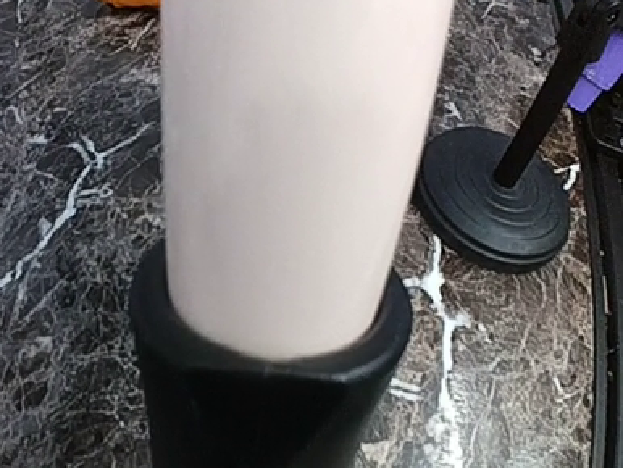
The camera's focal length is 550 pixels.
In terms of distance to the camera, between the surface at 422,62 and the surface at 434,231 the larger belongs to the surface at 434,231.
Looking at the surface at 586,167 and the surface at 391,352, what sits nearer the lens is the surface at 391,352.
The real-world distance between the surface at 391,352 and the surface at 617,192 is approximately 40.0 cm.
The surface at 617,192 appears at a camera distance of 39.2 cm.
